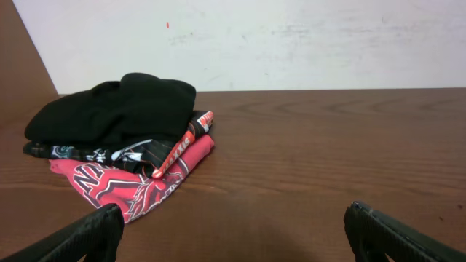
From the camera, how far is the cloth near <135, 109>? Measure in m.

0.321

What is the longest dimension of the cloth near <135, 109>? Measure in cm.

24.6

